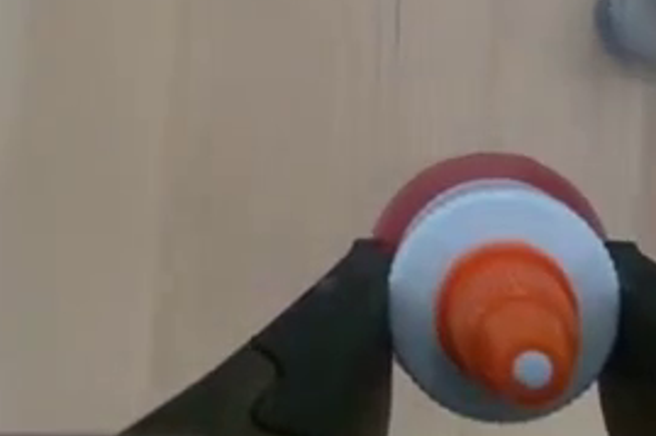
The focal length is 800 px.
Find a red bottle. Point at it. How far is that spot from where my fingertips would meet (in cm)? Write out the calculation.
Where the fingertips would meet: at (482, 296), depth ≈ 10.9 cm
Red bottle: at (501, 295), depth ≈ 8.2 cm
Forward = object depth - fingertip depth = 8.2 - 10.9 = -2.7 cm
Right of the fingertips ≈ -0.1 cm
Down from the fingertips ≈ -0.5 cm
Total distance = sqrt(forward^2 + right^2 + down^2) = sqrt((-2.7)^2 + (-0.1)^2 + (-0.5)^2) = 2.7 cm
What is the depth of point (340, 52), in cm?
23.4
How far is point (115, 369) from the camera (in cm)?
23.3
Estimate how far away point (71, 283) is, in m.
0.235
